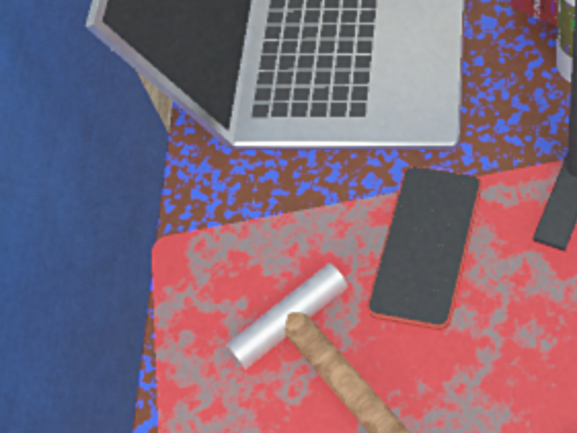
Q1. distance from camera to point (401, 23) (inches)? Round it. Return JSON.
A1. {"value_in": 42}

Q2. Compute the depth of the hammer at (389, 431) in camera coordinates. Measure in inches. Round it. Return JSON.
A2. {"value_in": 34}

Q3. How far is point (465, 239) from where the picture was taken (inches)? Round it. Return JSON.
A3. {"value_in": 37}

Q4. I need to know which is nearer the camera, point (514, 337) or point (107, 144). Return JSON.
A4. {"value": "point (514, 337)"}

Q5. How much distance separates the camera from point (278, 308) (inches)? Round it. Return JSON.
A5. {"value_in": 37}

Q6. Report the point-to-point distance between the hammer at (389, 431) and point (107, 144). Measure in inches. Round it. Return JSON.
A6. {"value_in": 32}

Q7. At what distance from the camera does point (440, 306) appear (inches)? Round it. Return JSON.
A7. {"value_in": 36}

